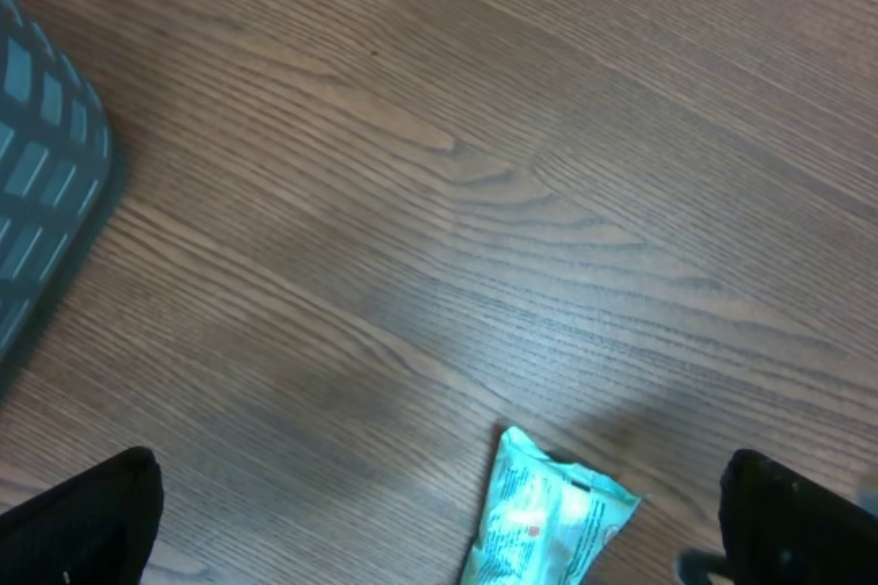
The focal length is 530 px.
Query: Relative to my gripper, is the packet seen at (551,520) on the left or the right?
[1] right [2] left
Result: [1] right
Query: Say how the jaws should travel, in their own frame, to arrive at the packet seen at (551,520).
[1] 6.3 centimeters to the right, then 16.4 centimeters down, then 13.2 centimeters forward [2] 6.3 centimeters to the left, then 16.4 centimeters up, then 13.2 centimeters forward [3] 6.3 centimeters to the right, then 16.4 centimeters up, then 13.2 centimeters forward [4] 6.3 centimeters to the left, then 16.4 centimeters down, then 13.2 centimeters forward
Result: [1] 6.3 centimeters to the right, then 16.4 centimeters down, then 13.2 centimeters forward
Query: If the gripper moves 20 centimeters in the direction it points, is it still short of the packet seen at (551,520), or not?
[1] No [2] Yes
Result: [1] No
